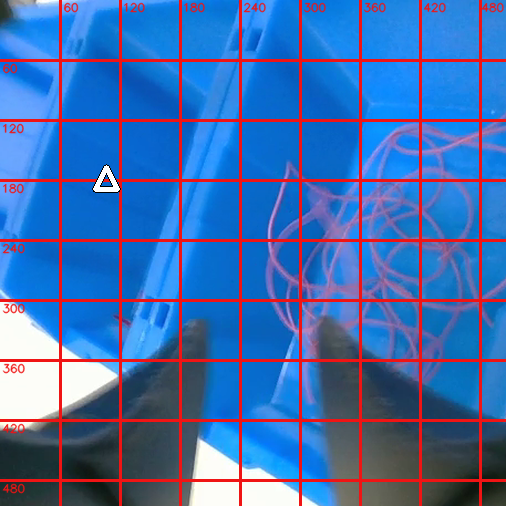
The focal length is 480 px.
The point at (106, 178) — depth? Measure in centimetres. Approximately 34.5 centimeters.
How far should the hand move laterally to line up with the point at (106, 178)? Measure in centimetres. About 11.4 centimeters to the left, I think.
